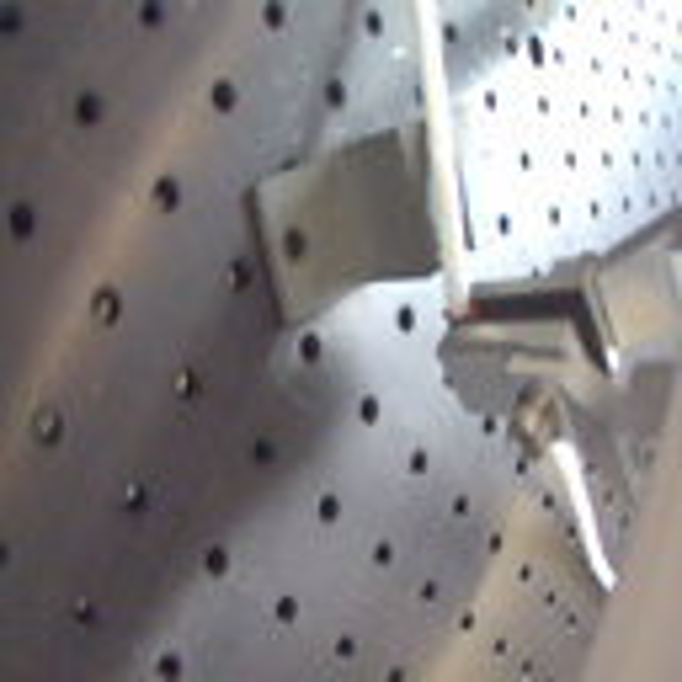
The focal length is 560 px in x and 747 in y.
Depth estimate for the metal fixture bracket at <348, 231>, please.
~15.1 centimeters.
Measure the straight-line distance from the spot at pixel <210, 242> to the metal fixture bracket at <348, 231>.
~3.9 centimeters.
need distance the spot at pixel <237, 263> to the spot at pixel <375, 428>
~5.5 centimeters.
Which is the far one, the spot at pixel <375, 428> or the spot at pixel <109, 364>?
The spot at pixel <375, 428>.
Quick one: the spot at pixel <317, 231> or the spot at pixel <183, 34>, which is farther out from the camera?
The spot at pixel <317, 231>.
